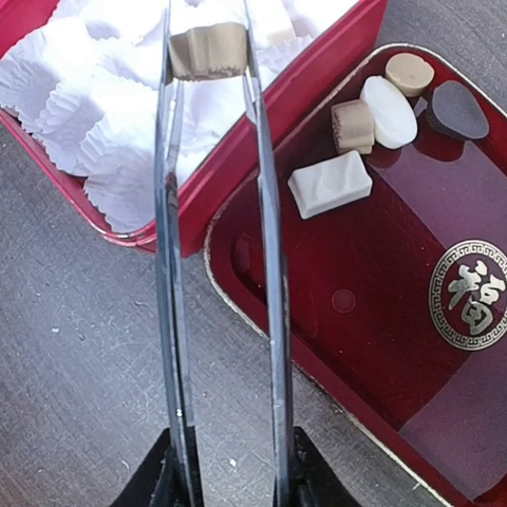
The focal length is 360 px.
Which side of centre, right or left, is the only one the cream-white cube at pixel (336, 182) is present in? Right
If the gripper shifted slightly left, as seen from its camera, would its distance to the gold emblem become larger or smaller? Larger
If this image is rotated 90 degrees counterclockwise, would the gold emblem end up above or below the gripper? Above
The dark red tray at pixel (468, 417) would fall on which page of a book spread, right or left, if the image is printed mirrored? Left
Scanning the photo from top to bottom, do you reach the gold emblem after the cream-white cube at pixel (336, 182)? Yes
